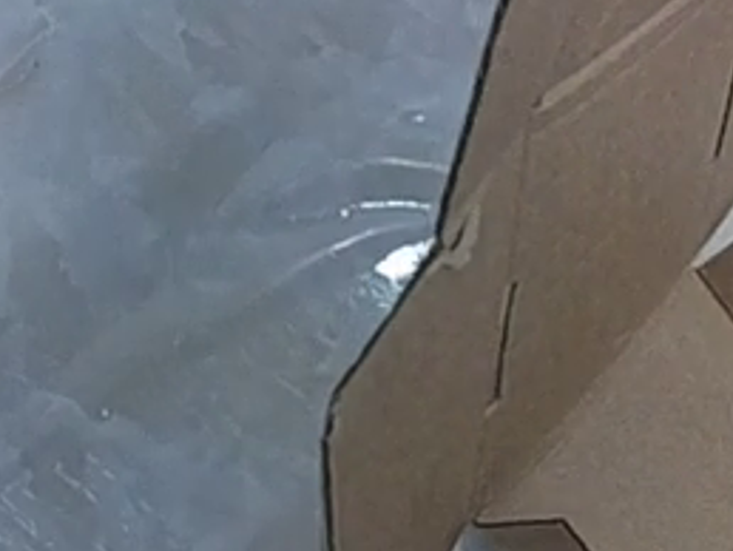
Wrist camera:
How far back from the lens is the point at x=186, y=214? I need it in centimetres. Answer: approximately 24.7 centimetres
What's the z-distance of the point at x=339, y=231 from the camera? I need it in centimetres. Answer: approximately 25.6 centimetres
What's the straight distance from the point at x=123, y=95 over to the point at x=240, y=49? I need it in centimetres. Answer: approximately 3.7 centimetres
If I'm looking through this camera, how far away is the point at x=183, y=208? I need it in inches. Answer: approximately 9.7 inches
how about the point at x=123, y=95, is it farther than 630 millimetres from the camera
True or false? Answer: false
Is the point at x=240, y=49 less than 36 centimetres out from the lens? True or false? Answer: true
